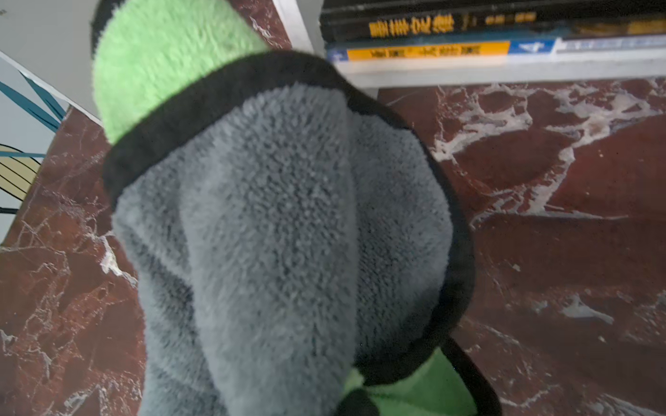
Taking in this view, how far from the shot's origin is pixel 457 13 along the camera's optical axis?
153 mm

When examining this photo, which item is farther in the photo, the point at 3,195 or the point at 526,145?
the point at 3,195

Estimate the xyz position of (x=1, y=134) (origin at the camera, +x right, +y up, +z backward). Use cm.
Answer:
(-51.1, 10.6, -43.2)

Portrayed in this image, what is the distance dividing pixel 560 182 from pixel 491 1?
0.516 feet

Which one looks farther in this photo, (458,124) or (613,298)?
(458,124)

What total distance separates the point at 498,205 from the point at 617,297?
0.276 ft

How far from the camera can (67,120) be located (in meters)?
0.455

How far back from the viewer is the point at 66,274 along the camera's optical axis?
349 mm

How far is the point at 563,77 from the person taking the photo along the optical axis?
160 millimetres

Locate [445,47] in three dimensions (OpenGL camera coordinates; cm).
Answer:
(5.2, 7.1, -16.3)

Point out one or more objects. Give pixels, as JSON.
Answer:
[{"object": "cloth", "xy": [280, 242]}]

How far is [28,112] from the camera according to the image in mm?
463

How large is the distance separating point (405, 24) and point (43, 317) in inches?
18.23

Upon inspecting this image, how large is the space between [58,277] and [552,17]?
497 millimetres

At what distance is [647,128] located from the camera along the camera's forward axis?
255 mm

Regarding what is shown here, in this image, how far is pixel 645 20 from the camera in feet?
0.459

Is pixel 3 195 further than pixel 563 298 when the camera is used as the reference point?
Yes

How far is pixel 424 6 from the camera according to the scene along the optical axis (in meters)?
0.157
